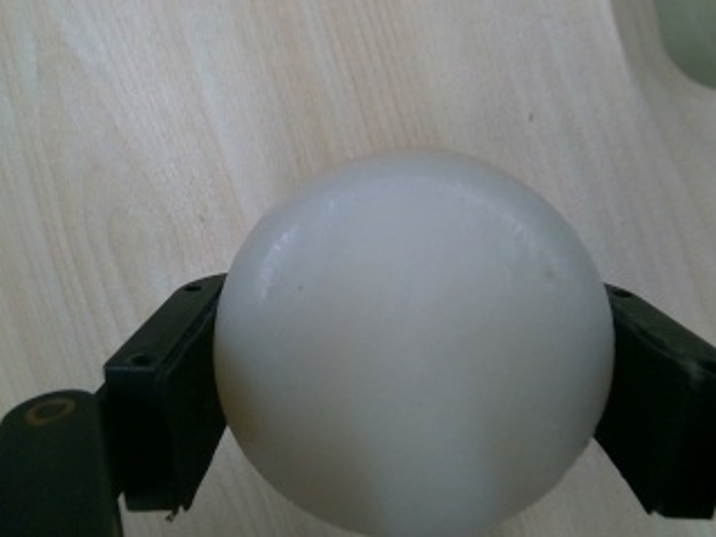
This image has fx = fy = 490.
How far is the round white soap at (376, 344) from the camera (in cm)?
7.4
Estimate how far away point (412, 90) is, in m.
0.132
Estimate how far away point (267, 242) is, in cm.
7.2
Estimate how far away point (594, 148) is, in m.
0.131
